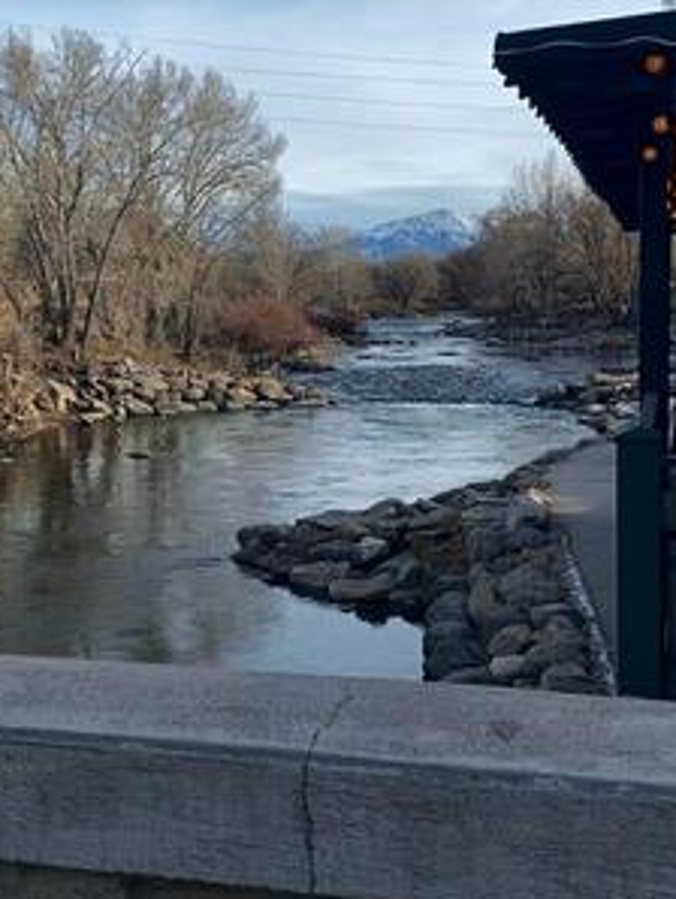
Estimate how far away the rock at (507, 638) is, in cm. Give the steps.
Opposite edges: (487, 644), (532, 638)
Actual span ≈ 35.0 cm
Span in pixels = sqrt((532 - 487)^2 + (644 - 638)^2) = 45 px
Focal length ≈ 1250 px
Depth = focal length * actual span / span in pixels = 1250 * 35.0 / 45 = 972.2 cm
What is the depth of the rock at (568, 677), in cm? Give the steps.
Opposite edges: (540, 679), (596, 683)
Actual span ≈ 34.8 cm
Span in pixels = sqrt((596 - 540)^2 + (683 - 679)^2) = 56 px
Depth = focal length * actual span / span in pixels = 1250 * 34.8 / 56 = 776.8 cm
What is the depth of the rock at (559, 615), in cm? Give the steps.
Opposite edges: (530, 614), (582, 616)
Actual span ≈ 39.6 cm
Span in pixels = sqrt((582 - 530)^2 + (616 - 614)^2) = 52 px
Depth = focal length * actual span / span in pixels = 1250 * 39.6 / 52 = 951.9 cm
